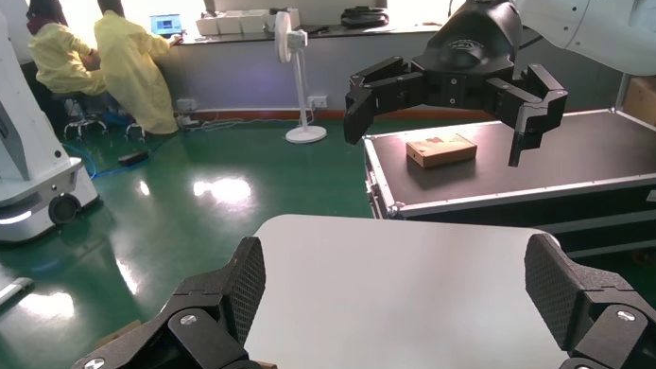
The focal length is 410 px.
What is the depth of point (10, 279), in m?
1.939
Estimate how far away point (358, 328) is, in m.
0.605
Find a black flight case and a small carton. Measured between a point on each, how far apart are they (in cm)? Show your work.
Black flight case: at (552, 166), depth ≈ 165.4 cm
Small carton: at (441, 149), depth ≈ 166.4 cm
Offset in the image plane ≈ 45.0 cm
Depth offset = 166.4 − 165.4 = 1.0 cm
Total distance = √(offset in the image plane² + depth offset²) = √(45.0² + 1.0²) = 45.0 cm
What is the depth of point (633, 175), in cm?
159.6
